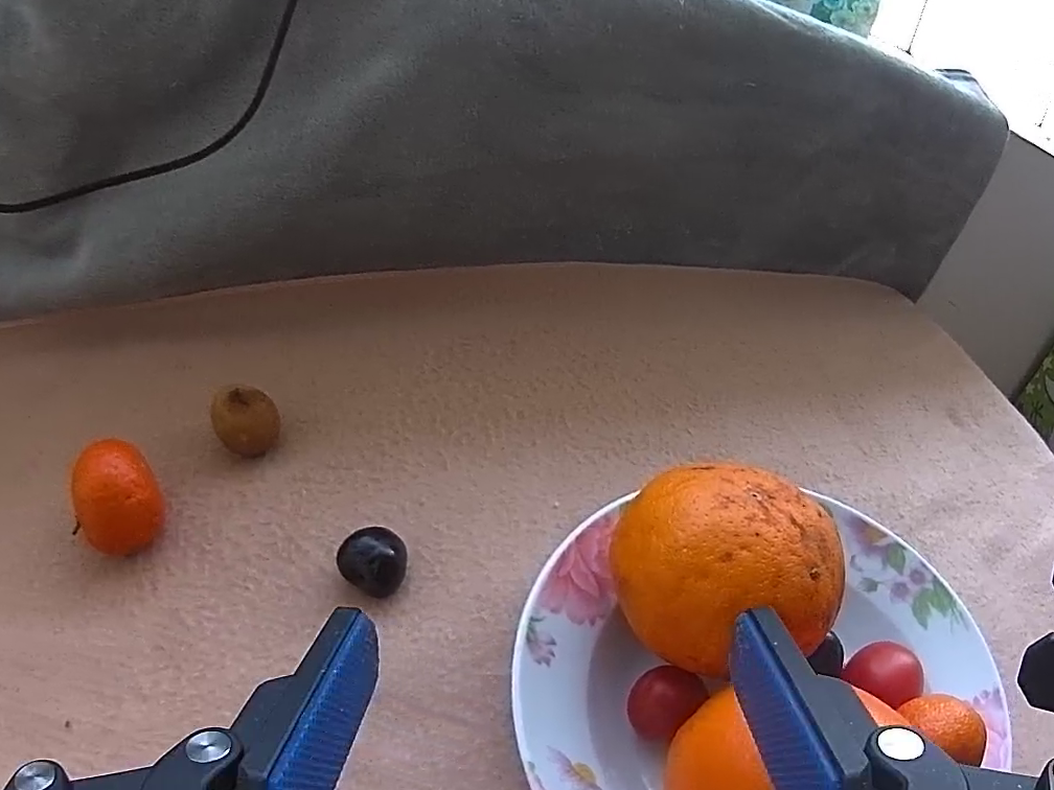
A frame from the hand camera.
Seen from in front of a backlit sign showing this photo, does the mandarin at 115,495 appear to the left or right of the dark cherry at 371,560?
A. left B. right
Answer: A
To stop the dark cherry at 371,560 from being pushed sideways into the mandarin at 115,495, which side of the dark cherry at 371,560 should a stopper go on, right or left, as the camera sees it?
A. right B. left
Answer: B
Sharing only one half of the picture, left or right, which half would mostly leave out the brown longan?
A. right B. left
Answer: A
